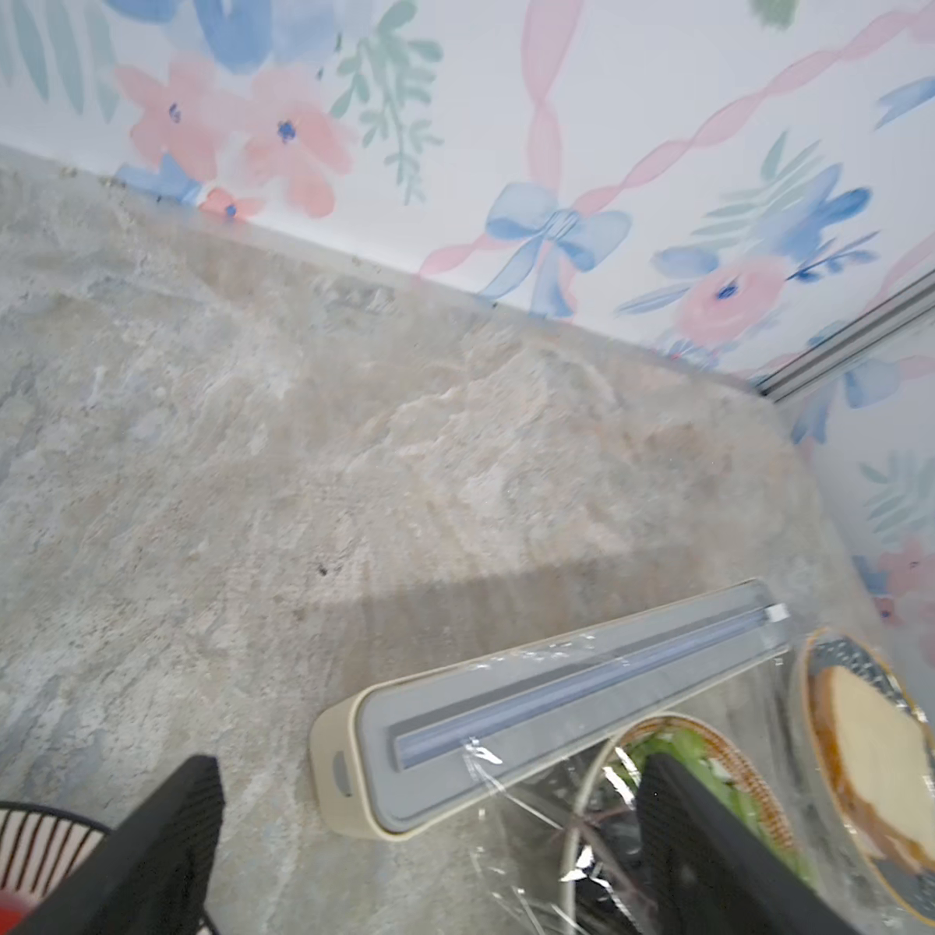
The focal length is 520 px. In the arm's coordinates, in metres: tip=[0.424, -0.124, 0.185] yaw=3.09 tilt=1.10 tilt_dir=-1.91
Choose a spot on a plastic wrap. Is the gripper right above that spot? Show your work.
Plastic wrap: pixel (541, 871)
Going straight down, the gripper lands at: (238, 804)
Offset right in the image ~ 0.161 m
Offset up in the image ~ -0.027 m
Image right, in the arm's axes = (cos(yaw), sin(yaw)) = (cos(3.09), sin(3.09)) = (-0.999, 0.052)
Image up, in the arm's axes = (-sin(yaw), cos(yaw)) = (-0.052, -0.999)
Move = offset right * image right + offset up * image up = 0.161 * (-0.999, 0.052) + (-0.027) * (-0.052, -0.999) = (-0.159, 0.035) m
Goal = tip + move = (0.424, -0.124) + (-0.159, 0.035) = (0.265, -0.089) m
Length of the move = sqrt((-0.159)**2 + 0.035**2) = 0.163 m
Lined up (within 0.02 m)? 0.163 >= 0.02, so no
